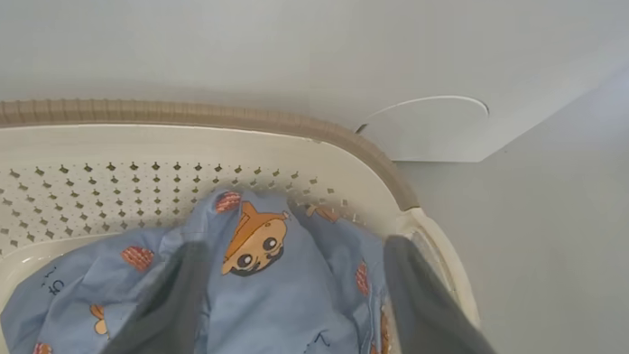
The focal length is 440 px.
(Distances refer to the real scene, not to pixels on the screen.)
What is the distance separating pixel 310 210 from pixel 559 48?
17.4 centimetres

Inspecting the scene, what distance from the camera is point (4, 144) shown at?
0.696 ft

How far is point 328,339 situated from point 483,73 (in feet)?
0.588

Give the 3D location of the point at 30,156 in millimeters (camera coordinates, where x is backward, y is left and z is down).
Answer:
(-225, 146, -10)

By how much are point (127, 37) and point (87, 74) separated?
0.036m

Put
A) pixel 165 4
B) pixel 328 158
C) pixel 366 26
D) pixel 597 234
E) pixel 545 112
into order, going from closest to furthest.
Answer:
1. pixel 165 4
2. pixel 366 26
3. pixel 328 158
4. pixel 545 112
5. pixel 597 234

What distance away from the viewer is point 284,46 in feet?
0.725

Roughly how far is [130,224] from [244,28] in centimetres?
16.2

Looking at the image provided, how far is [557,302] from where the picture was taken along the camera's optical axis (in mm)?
424

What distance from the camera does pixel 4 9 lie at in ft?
0.562

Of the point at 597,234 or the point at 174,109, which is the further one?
the point at 597,234

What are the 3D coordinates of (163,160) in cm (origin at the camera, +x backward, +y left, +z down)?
(-25.3, 8.6, -0.9)

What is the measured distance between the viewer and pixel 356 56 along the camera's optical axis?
0.778 ft

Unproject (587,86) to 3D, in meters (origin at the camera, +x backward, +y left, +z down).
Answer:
(-0.303, -0.186, -0.062)

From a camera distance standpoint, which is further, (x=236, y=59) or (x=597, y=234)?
(x=597, y=234)

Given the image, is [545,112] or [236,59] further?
[545,112]

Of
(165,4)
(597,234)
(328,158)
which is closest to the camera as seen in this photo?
(165,4)

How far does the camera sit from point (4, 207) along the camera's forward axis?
0.822 feet

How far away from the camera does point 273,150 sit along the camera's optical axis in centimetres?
25.8

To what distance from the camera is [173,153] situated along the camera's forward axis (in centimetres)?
25.0

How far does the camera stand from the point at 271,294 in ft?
0.735

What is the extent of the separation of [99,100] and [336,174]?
0.135 m

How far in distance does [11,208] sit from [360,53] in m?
0.218
